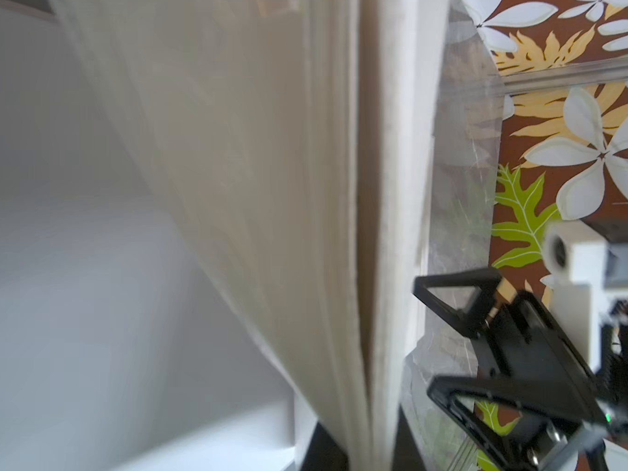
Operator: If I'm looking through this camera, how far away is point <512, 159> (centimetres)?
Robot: 65.6 cm
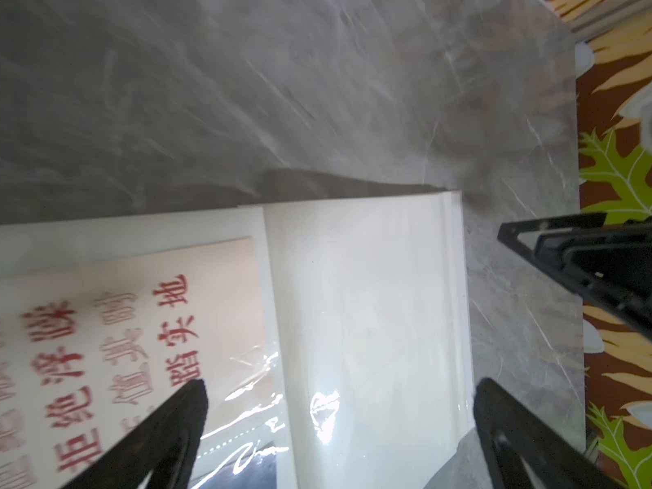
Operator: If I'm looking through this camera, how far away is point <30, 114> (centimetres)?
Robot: 12.1 cm
